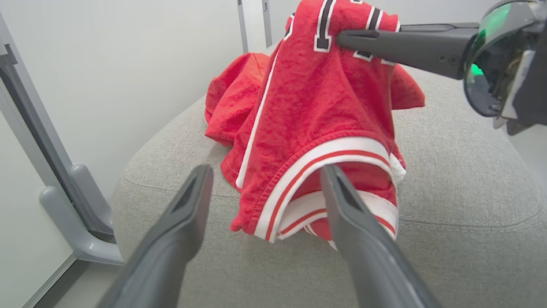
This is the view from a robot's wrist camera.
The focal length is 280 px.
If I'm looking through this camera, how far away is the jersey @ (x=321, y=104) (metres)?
0.196 m

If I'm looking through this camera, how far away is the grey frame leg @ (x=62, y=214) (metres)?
0.570 m

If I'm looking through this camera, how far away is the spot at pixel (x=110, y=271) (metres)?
0.643 m

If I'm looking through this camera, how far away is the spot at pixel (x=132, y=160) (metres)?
0.418 m

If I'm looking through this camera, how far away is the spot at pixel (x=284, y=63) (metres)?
0.199 m

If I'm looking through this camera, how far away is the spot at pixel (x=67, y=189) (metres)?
0.590 m

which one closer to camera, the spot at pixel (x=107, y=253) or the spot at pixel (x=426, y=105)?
the spot at pixel (x=426, y=105)

